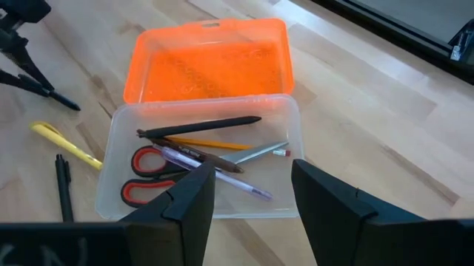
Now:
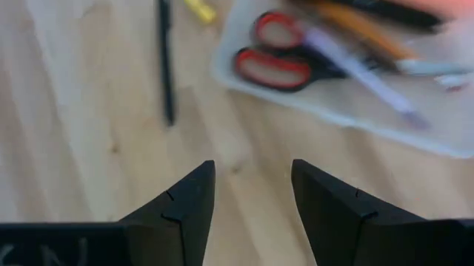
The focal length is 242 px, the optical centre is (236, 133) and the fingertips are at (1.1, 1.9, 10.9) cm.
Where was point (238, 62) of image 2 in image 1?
[126, 194]
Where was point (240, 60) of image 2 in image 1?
[127, 191]
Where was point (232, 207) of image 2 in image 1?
out of view
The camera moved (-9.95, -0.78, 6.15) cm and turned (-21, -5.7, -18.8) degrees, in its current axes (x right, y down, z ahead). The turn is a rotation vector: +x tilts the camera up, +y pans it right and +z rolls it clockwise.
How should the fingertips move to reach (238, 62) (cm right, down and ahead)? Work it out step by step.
Match in image 1: (126, 194)
Lens distortion: small
Corrected for the turn = (126, 194) rotated by (21, 5.7, 18.8) degrees = (155, 71)
Disparity in x = 155 - 238 = -83 px
Pixels from centre = 155 - 236 = -81 px
Depth = (focal length · move right - pixels from centre · move ahead) / disparity = (242 · (-9.95) - (-81) · 6.15) / (-83) = (-2407.9 - (-498.15)) / (-83) = -1909.75 / (-83) = 23.0 cm
Right of the camera = (x - centre x) · depth / focal length = (238 - 236) · 23.0 / 242 = 0.2 cm
Down from the camera = (y - centre y) · depth / focal length = (62 - 133) · 23.0 / 242 = -6.7 cm
Offset = (right, down, depth) - fingertips = (0.2, -6.7, 23.0) - (1.1, 1.9, 10.9) = (-0.9, -8.6, 12.1) cm
Would the fingertips close on that exact spot? no
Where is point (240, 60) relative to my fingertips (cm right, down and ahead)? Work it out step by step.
Match in image 1: (127, 191)
Lens distortion: small
Corrected for the turn = (127, 191) rotated by (21, 5.7, 18.8) degrees = (156, 69)
Disparity in x = 156 - 240 = -84 px
Pixels from centre = 156 - 236 = -80 px
Depth = (focal length · move right - pixels from centre · move ahead) / disparity = (242 · (-9.95) - (-80) · 6.15) / (-84) = (-2407.9 - (-492)) / (-84) = -1915.9 / (-84) = 22.8 cm
Right of the camera = (x - centre x) · depth / focal length = (240 - 236) · 22.8 / 242 = 0.4 cm
Down from the camera = (y - centre y) · depth / focal length = (60 - 133) · 22.8 / 242 = -6.9 cm
Offset = (right, down, depth) - fingertips = (0.4, -6.9, 22.8) - (1.1, 1.9, 10.9) = (-0.7, -8.8, 11.9) cm
Would the fingertips close on that exact spot? no
